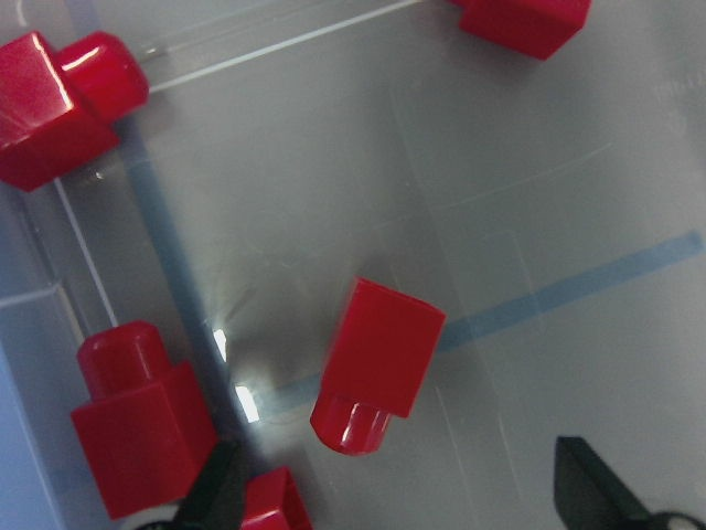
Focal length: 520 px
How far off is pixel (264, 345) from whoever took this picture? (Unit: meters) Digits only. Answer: 0.199
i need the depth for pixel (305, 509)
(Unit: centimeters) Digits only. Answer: 20.0
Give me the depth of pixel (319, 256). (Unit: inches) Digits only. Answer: 7.8
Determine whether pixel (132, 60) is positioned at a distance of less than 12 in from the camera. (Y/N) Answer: Y
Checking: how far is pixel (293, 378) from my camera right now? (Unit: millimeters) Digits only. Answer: 201
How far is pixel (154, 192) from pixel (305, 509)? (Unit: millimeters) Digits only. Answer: 134
